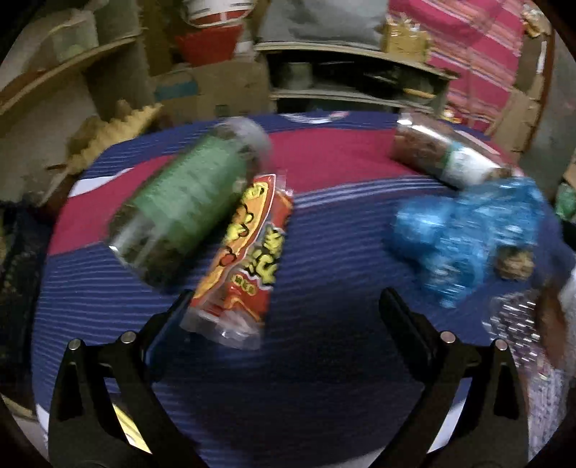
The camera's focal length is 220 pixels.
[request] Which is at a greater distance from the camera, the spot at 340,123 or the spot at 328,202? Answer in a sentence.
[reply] The spot at 340,123 is the more distant one.
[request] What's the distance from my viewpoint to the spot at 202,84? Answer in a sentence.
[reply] That's 52.6 cm.
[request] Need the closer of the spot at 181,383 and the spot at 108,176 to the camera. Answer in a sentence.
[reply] The spot at 181,383 is closest.
